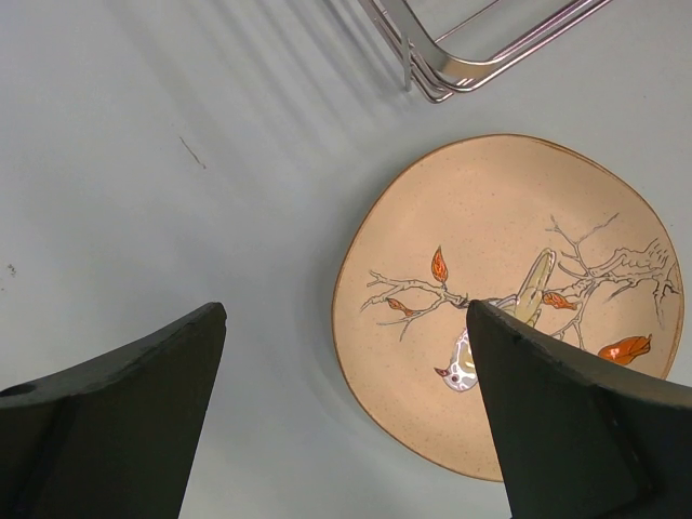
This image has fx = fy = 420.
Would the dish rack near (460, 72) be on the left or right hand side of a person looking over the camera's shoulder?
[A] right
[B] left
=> A
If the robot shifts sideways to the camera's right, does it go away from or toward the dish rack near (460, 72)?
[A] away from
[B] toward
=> B
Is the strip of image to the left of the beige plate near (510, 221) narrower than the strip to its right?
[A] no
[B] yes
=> A
